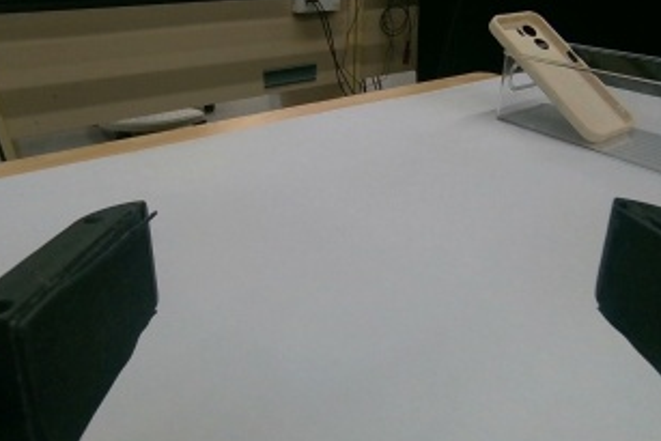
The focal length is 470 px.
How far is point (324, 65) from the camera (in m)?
1.71
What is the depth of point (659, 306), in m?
0.08
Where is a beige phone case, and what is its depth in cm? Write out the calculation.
Pixel: (560, 72)
Opposite edges: (503, 14), (619, 137)
Apparent span = √((619 - 503)² + (137 - 14)²) = 169 px
Physical span ≈ 17.5 cm
Depth = focal length · physical span / apparent span = 470 · 17.5 / 169 = 48.7 cm
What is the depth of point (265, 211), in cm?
33.3
